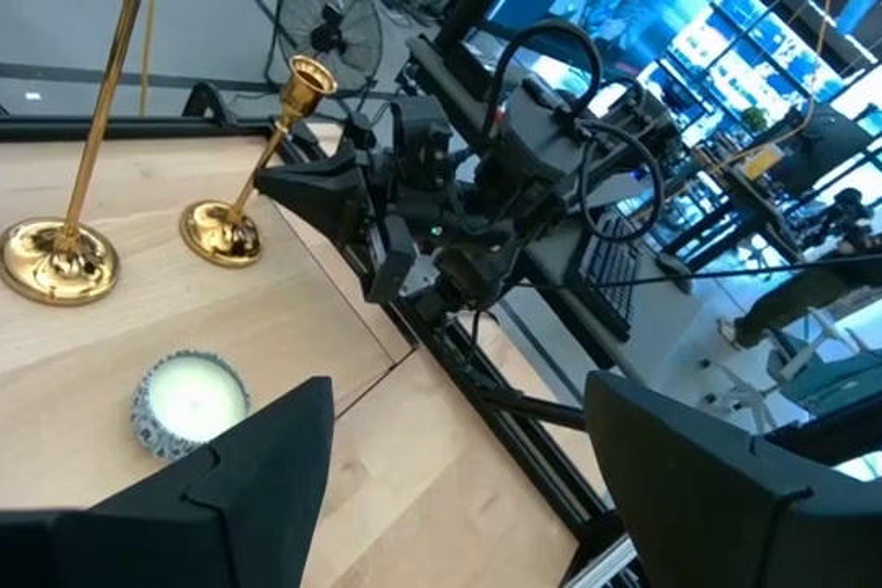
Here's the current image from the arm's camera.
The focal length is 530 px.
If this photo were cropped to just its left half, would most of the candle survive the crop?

yes

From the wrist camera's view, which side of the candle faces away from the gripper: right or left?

left

